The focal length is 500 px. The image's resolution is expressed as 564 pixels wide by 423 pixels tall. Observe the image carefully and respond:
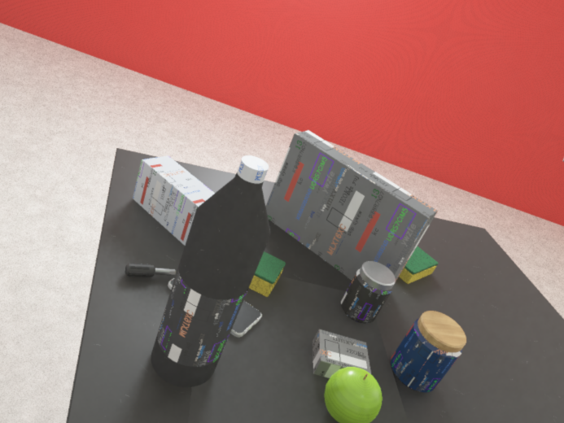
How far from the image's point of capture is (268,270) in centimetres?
84.5

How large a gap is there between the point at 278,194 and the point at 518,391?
57.1 cm

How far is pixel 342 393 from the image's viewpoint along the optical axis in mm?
644

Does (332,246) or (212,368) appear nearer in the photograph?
(212,368)

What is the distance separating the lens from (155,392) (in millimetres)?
618

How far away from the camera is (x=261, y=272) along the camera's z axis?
83.3 centimetres

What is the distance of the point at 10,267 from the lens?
1.948 metres

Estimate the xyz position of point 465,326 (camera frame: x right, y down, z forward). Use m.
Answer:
(0.363, 0.228, 0.974)

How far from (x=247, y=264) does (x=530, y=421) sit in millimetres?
590

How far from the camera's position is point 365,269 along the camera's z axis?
0.840 meters

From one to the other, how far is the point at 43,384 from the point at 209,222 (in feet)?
4.504

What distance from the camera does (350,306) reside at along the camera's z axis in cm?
85.9

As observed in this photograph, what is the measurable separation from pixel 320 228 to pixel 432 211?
0.728ft

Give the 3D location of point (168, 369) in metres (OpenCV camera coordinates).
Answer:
(-0.142, 0.199, 0.626)

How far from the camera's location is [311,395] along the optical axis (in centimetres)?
69.7

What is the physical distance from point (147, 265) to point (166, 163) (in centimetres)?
22.5

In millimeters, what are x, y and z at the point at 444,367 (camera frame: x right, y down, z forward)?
(245, 235, 744)

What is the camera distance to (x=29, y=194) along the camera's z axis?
2351 millimetres

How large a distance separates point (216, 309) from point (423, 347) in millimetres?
344
